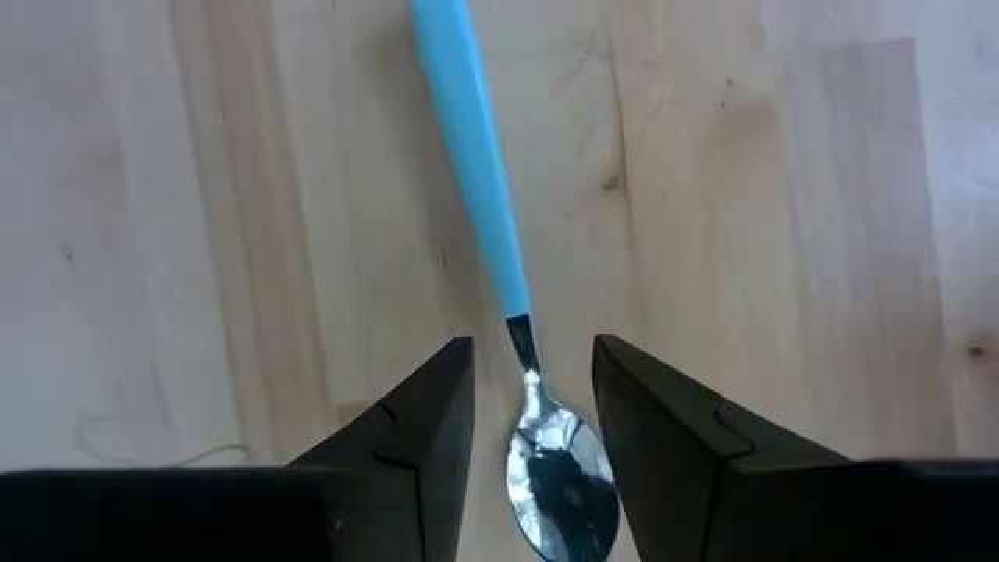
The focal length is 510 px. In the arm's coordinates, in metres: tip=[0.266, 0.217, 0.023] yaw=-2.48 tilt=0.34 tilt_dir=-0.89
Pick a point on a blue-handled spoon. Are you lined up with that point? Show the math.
Blue-handled spoon: at (467, 149)
Spot straight below the gripper: (536, 344)
Gap right in the image ≈ -0.018 m
Gap up in the image ≈ 0.051 m
Image right, in the arm's axes = (cos(yaw), sin(yaw)) = (cos(-2.48), sin(-2.48)) = (-0.789, -0.614)
Image up, in the arm's axes = (-sin(yaw), cos(yaw)) = (0.614, -0.789)
Move = gap right × image right + gap up × image up = -0.018 × (-0.789, -0.614) + 0.051 × (0.614, -0.789) = (0.046, -0.029) m
Goal = tip + move = (0.266, 0.217) + (0.046, -0.029) = (0.312, 0.188) m
Length of the move = √(0.046² + (-0.029)²) = 0.054 m
Lined up (within 0.02 m)? 0.054 ≥ 0.02, so no
